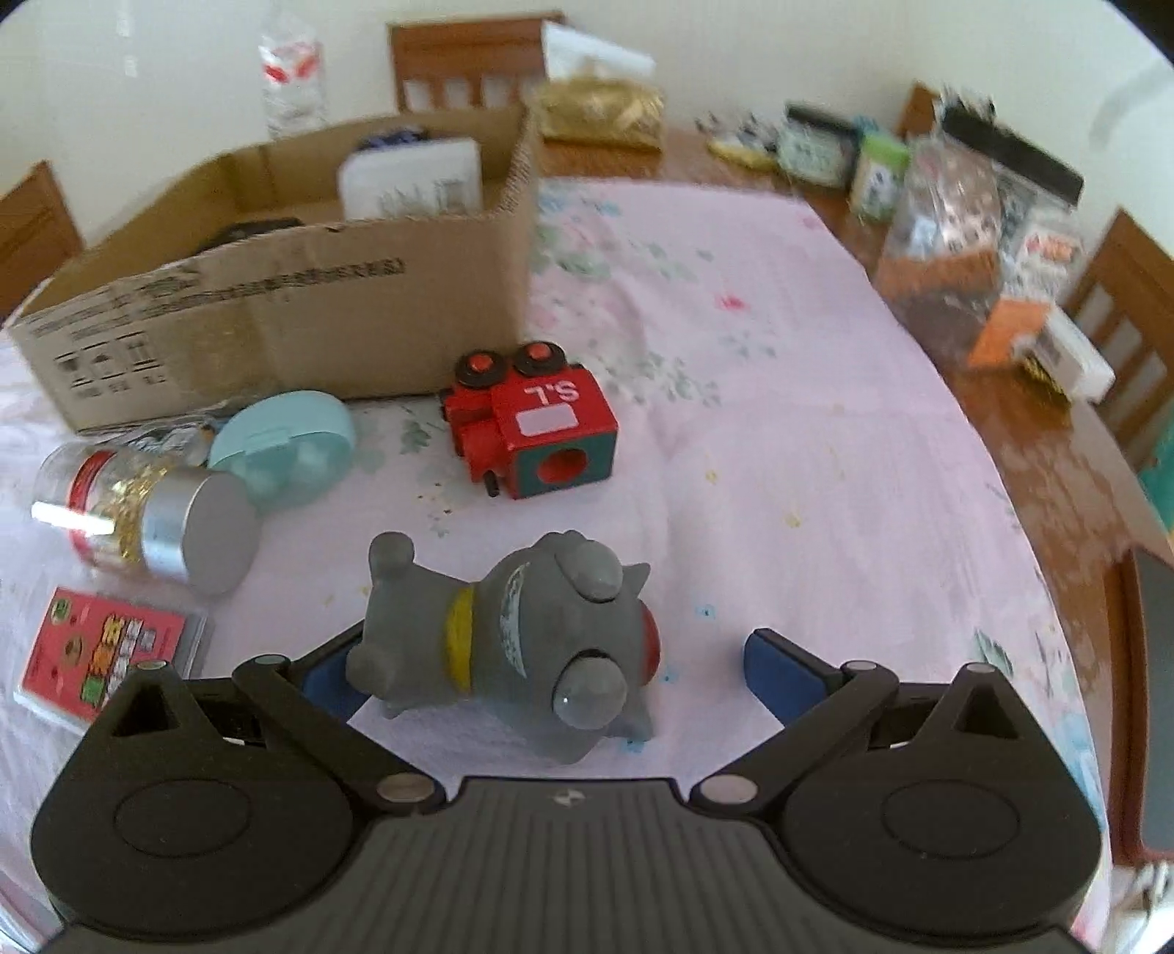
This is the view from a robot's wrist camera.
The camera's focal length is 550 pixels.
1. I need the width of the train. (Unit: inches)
2.0
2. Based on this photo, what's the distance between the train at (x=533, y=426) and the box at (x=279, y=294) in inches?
4.0
